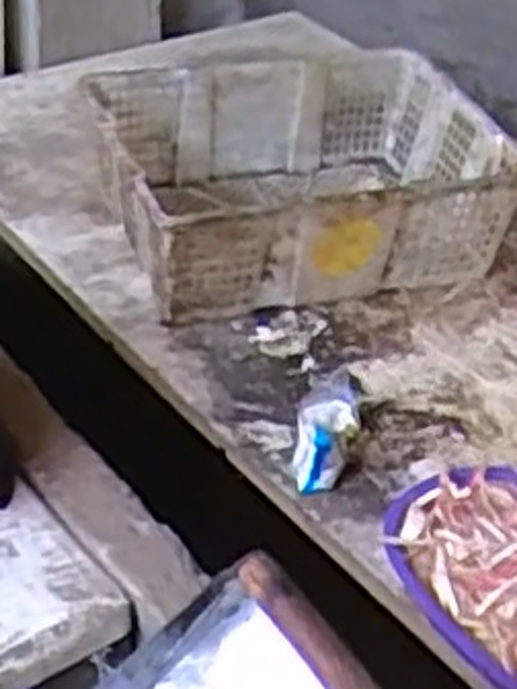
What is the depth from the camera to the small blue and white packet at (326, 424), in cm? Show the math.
Opposite edges: (336, 370), (322, 492)
True size across the line of sight ~ 12.5 cm
Size in pixels = sqrt((336 - 322)**2 + (492 - 370)**2) = 123 px
Focal length ~ 1240 px
Distance from the camera = focal length * true size / size in pixels = 1240 * 12.5 / 123 = 126.0 cm
